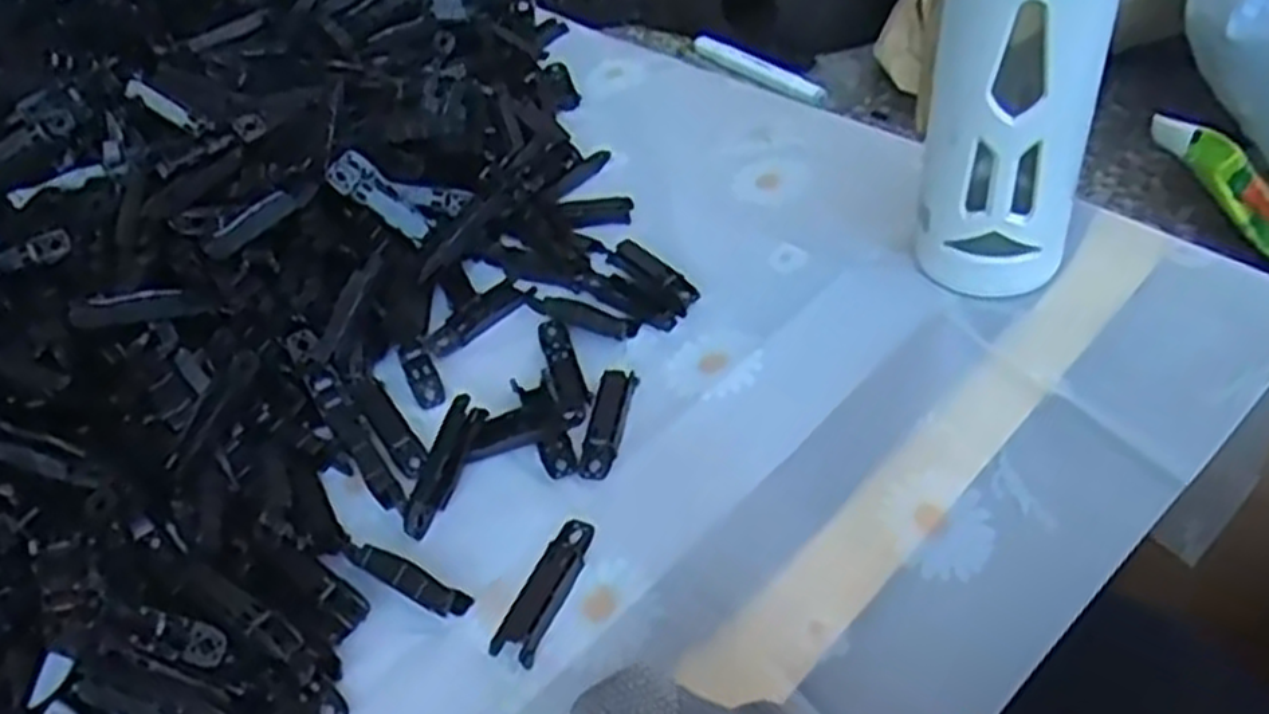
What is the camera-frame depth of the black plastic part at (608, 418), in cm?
45.9
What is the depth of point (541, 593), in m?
0.398
